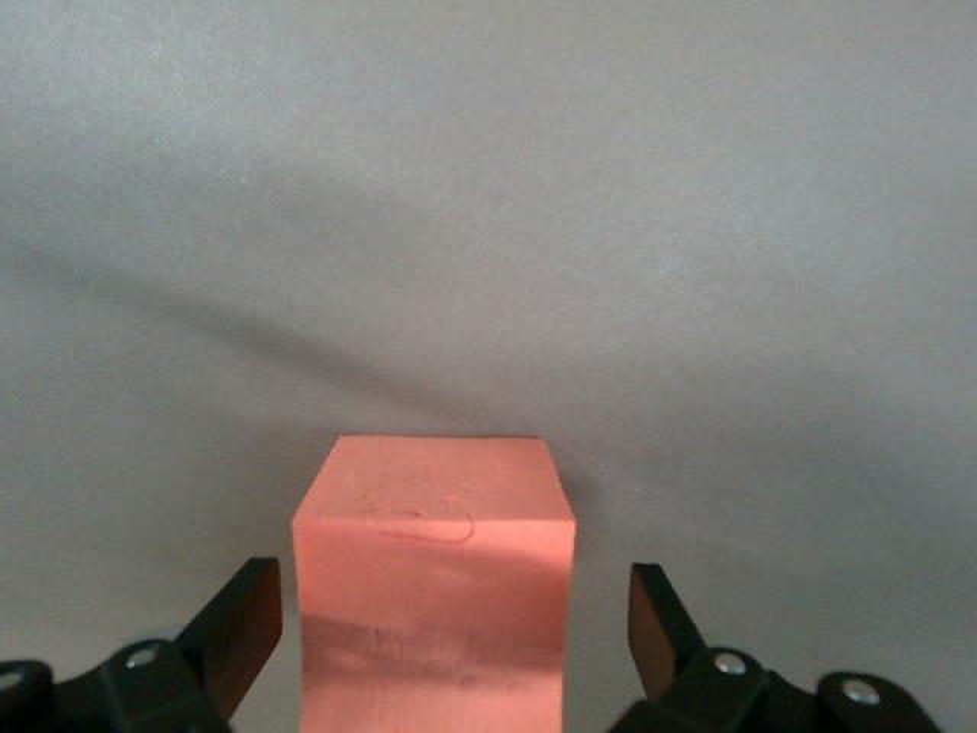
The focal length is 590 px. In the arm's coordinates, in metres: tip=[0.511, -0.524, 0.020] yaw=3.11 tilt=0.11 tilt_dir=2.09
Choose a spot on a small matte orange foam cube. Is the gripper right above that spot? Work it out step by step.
Small matte orange foam cube: pixel (435, 541)
Spot straight below the gripper: (456, 596)
Offset right in the image ≈ -0.003 m
Offset up in the image ≈ 0.037 m
Image right, in the arm's axes = (cos(yaw), sin(yaw)) = (cos(3.11), sin(3.11)) = (-1.000, 0.032)
Image up, in the arm's axes = (-sin(yaw), cos(yaw)) = (-0.032, -1.000)
Move = offset right × image right + offset up × image up = -0.003 × (-1.000, 0.032) + 0.037 × (-0.032, -1.000) = (0.002, -0.037) m
Target = tip + move = (0.511, -0.524) + (0.002, -0.037) = (0.513, -0.561) m
Distance to move = √(0.002² + (-0.037)²) = 0.037 m
Lined up (within 0.02 m)? 0.037 ≥ 0.02, so no
